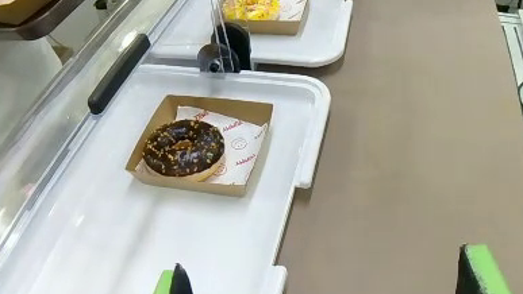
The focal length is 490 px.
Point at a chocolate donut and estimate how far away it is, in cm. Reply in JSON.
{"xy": [184, 149], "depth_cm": 53.9}
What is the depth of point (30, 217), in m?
0.295
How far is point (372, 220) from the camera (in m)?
0.493
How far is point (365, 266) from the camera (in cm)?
45.5
